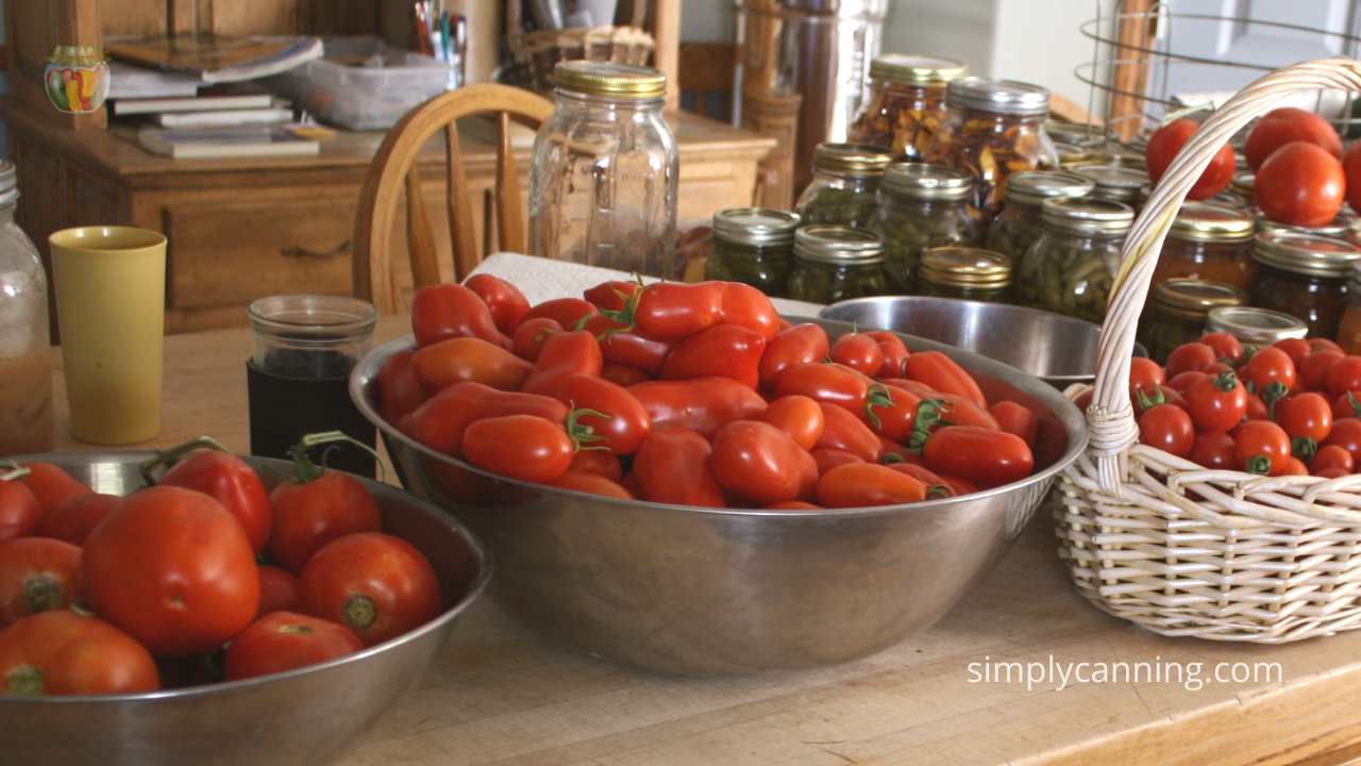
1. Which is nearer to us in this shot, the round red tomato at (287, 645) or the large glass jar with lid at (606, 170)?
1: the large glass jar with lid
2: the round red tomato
2: the round red tomato
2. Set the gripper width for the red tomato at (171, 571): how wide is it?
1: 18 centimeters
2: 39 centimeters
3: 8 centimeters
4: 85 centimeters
3: 8 centimeters
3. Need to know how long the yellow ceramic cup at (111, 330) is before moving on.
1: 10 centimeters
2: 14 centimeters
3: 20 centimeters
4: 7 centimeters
2: 14 centimeters
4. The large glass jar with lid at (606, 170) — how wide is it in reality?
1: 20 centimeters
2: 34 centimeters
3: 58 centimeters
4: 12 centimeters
4: 12 centimeters
